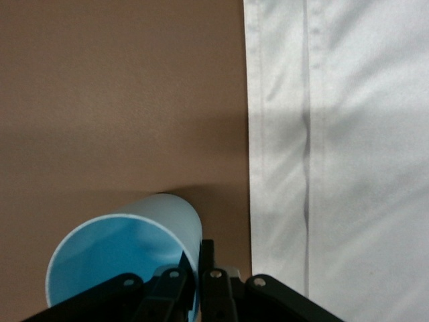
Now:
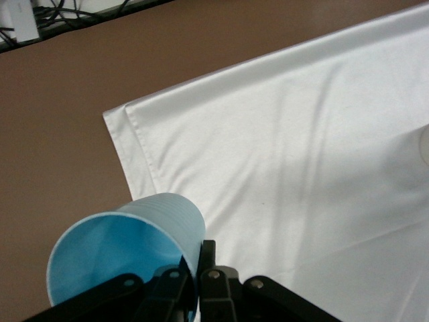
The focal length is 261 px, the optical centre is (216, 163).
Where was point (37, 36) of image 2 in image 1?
out of view
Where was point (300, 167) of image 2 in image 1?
out of view
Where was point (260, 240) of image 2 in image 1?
out of view
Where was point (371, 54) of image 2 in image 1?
out of view
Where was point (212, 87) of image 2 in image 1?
out of view
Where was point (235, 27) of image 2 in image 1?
out of view
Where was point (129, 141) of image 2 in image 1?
out of view
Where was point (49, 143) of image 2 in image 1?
out of view
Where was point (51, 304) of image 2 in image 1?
on the gripper
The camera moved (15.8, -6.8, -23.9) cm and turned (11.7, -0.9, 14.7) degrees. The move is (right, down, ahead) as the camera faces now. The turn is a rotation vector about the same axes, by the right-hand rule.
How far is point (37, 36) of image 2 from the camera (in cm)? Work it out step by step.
Match in image 1: out of view, so can't triangulate
Estimated depth ≈ 44.3 cm
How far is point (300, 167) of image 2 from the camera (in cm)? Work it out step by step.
Match in image 1: out of view, so can't triangulate
Estimated depth ≈ 42.5 cm
